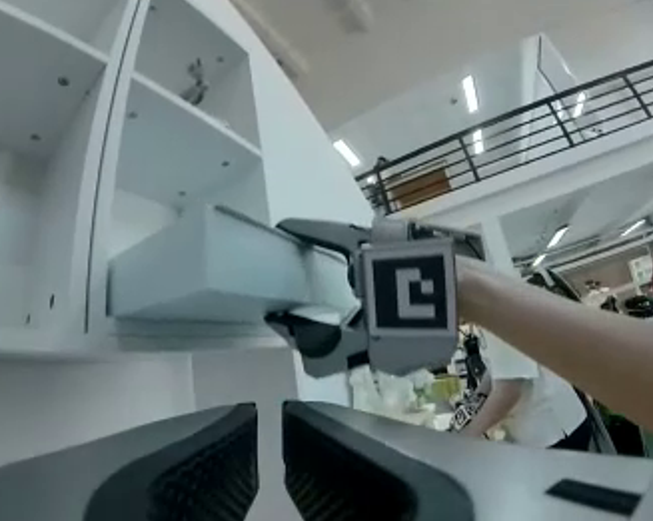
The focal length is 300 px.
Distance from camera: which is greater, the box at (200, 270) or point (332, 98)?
Point (332, 98)

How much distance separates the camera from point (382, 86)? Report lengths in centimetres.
488.6 cm

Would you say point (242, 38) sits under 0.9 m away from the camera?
No

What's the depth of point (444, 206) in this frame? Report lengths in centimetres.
395.9 cm

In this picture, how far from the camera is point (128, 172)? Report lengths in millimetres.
446 mm

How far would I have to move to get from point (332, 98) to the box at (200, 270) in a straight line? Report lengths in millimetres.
5686 mm

